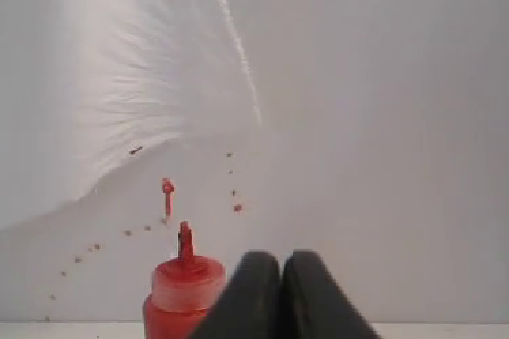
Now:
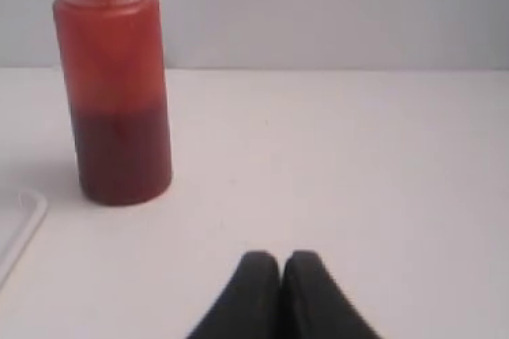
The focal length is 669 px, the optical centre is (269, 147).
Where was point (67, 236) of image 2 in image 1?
out of view
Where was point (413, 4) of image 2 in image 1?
[473, 262]
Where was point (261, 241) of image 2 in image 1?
out of view
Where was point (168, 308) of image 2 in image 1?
out of view
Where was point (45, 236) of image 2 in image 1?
out of view
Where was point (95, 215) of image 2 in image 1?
out of view
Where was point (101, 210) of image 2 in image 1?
out of view
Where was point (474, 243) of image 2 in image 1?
out of view
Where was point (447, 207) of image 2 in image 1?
out of view
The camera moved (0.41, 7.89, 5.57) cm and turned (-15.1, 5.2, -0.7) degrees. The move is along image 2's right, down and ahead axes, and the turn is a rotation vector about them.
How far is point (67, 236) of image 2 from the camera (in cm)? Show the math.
Same point in image 1: out of view, so can't triangulate
Estimated depth: about 46.6 cm
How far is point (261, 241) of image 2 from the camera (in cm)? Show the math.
Same point in image 1: out of view, so can't triangulate
Estimated depth: about 46.2 cm
